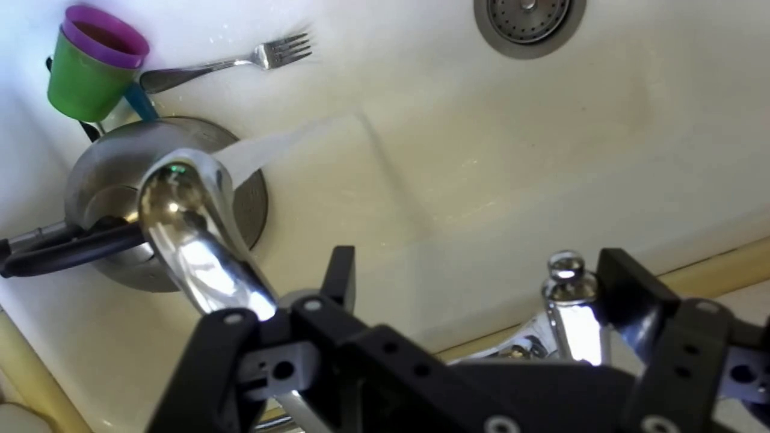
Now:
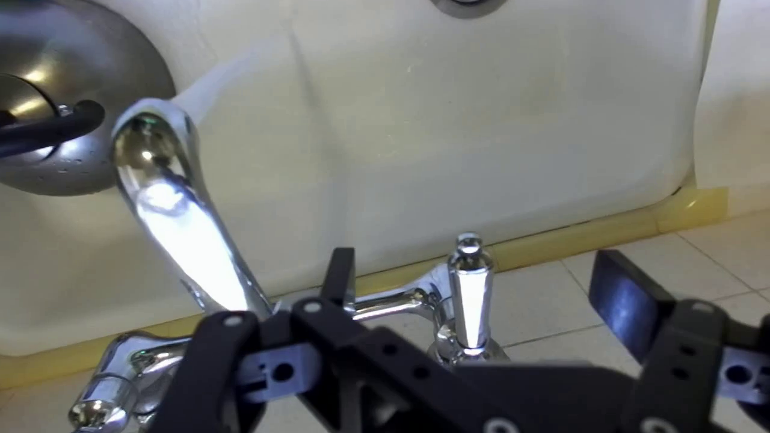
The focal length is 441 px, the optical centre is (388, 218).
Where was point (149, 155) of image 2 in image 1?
[176, 207]
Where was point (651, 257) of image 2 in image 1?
out of view
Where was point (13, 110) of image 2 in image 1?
[126, 216]
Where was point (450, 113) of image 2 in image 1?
[535, 157]
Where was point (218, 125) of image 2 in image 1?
[303, 207]
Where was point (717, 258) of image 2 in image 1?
out of view
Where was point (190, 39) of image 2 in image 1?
[272, 133]
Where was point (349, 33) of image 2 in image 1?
[416, 98]
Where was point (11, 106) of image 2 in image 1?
[124, 212]
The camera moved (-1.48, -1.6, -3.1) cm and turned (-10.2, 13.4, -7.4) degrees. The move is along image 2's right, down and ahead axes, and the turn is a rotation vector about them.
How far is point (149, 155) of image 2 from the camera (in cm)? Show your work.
In image 1: (176, 207)
Lens distortion: small
Without the rotation = (176, 207) rotated by (10.2, -13.4, 7.4) degrees = (31, 78)
Parallax in x = 31 - 149 = -118 px
Pixels from centre = 31 - 388 = -357 px
Depth = (focal length × move right - pixels from centre × move ahead) / parallax = (441 × (-1.48) - (-357) × (-3.1)) / (-118) = (-652.68 - 1106.7) / (-118) = -1759.38 / (-118) = 14.9 cm
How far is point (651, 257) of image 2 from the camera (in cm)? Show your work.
In image 1: out of view, so can't triangulate
Estimated depth ≈ 39.0 cm
